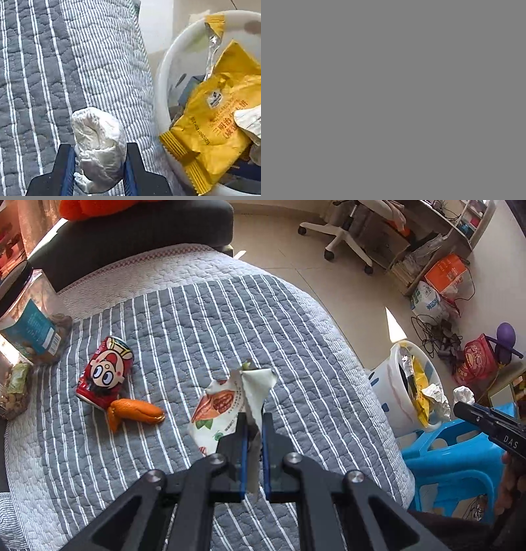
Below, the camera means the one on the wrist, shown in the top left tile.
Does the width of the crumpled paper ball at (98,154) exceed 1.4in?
nope
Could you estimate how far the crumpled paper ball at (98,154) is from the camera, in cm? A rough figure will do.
11cm
